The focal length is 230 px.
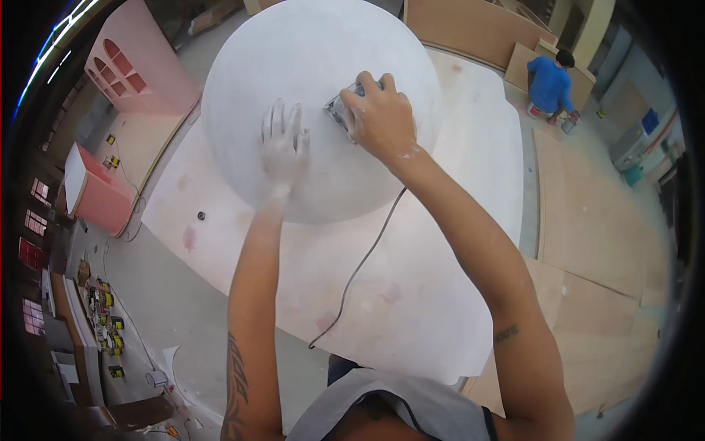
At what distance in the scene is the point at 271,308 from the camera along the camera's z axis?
0.31 m

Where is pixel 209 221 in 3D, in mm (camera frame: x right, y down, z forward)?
(-525, 41, 732)

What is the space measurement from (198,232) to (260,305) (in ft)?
2.08

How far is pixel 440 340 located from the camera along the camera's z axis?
55.3cm

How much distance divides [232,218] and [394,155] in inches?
25.82

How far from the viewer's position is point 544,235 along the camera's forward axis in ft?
4.29

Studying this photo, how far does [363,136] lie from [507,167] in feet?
3.02

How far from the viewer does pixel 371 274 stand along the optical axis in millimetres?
621

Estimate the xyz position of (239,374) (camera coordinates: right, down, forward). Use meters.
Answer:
(-0.136, 0.202, 0.200)

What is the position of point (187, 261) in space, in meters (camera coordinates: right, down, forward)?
(-0.632, 0.198, 0.701)

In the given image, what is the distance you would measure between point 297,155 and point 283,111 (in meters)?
0.09

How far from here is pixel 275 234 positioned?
37.9 cm

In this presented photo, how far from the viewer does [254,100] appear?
40.2cm

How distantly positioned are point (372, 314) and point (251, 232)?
41.9 centimetres

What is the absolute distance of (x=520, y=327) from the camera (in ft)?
0.59

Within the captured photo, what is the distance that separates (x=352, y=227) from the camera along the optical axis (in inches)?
24.59

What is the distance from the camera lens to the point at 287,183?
0.43 m

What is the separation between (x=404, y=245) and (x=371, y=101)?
432mm
